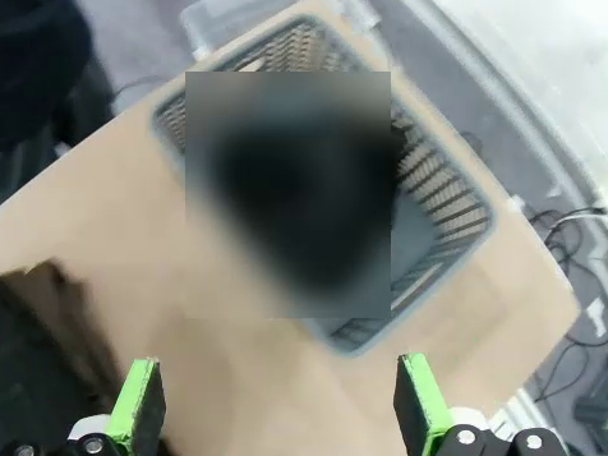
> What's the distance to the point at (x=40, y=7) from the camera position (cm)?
Estimated at 47.0 cm.
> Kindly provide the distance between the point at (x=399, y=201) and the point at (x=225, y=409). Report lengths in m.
Estimated: 0.322 m.
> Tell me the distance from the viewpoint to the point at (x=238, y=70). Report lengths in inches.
18.2 in or so.
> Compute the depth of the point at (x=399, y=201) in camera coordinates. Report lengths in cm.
Roughly 56.3 cm.
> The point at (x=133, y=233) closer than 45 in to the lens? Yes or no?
Yes.
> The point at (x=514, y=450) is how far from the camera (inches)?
Somewhere near 3.6 in.
